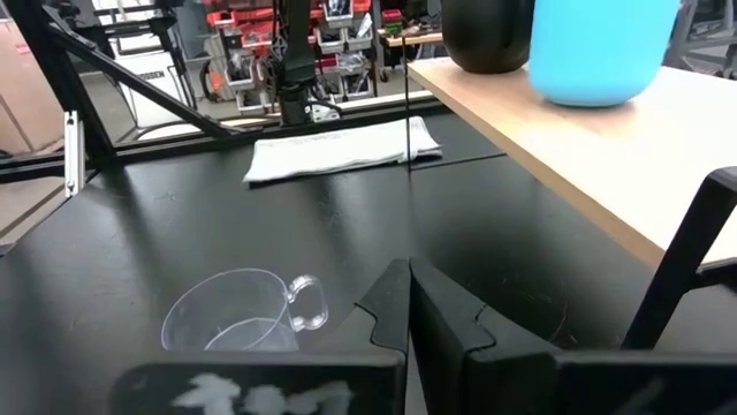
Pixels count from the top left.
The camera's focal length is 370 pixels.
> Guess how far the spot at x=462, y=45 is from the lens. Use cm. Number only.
36
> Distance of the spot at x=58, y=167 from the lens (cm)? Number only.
69
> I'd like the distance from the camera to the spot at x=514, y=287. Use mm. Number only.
327
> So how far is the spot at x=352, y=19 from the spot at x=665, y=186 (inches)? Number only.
87
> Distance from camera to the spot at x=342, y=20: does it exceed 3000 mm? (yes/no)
No.
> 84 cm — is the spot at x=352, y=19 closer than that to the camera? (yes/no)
No.
